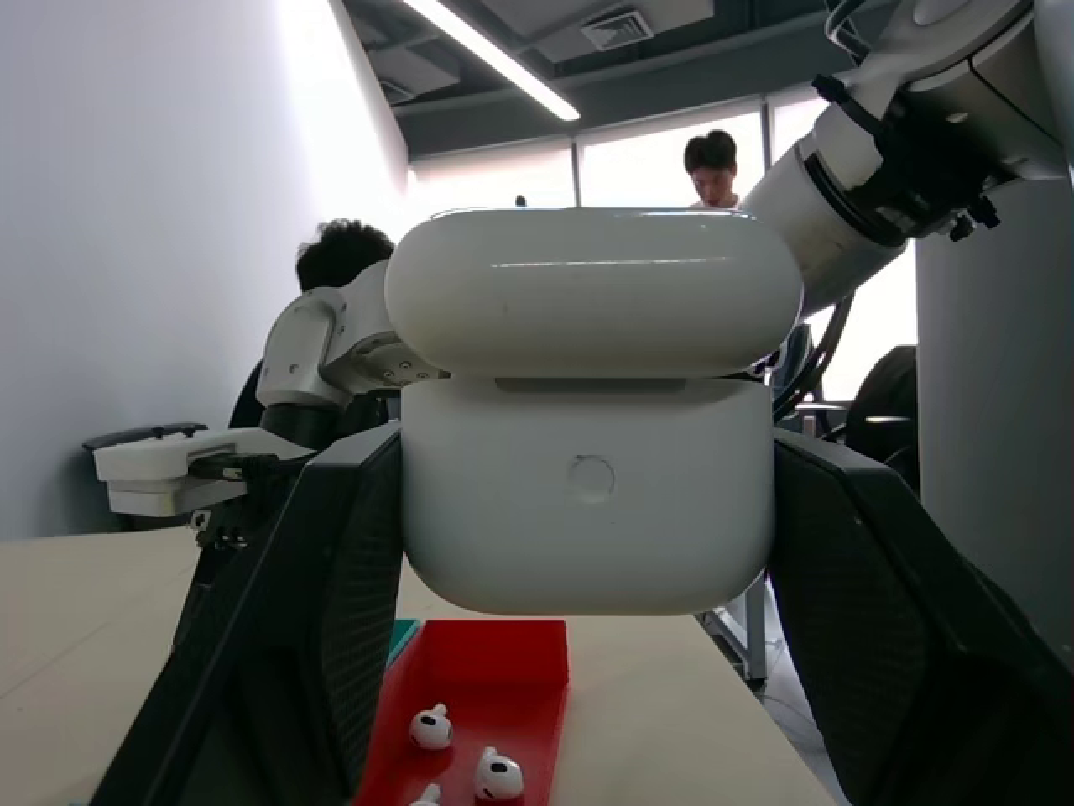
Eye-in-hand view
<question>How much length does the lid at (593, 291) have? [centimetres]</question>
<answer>5.1 cm</answer>
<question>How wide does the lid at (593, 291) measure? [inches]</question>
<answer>0.8 in</answer>
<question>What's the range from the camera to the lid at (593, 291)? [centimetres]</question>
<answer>7.7 cm</answer>
